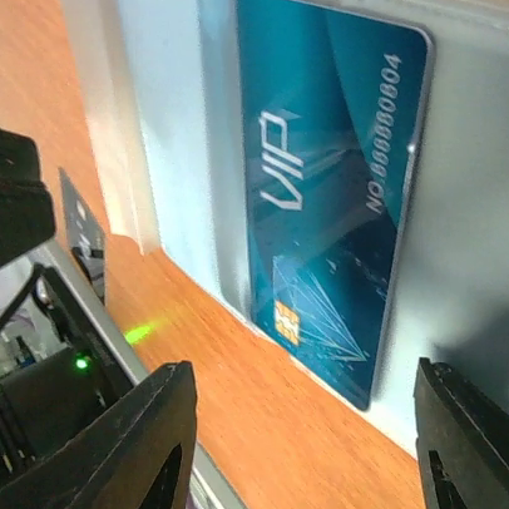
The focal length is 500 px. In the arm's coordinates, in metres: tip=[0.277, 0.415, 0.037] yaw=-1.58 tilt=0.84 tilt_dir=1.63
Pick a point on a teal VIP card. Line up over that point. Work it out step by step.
Teal VIP card: at (335, 79)
Where the gripper would land: (360, 350)
Offset right in the picture ~ -0.008 m
Offset up in the picture ~ 0.056 m
Picture right, in the arm's axes = (cos(yaw), sin(yaw)) = (cos(-1.58), sin(-1.58)) = (-0.009, -1.000)
Picture up, in the arm's axes = (-sin(yaw), cos(yaw)) = (1.000, -0.009)
Move = offset right * picture right + offset up * picture up = -0.008 * (-0.009, -1.000) + 0.056 * (1.000, -0.009) = (0.056, 0.007) m
Target = tip + move = (0.277, 0.415) + (0.056, 0.007) = (0.333, 0.422) m
Length of the move = sqrt(0.056**2 + 0.007**2) = 0.056 m
Lined up to begin with (within 0.02 m)? 0.056 >= 0.02, so no
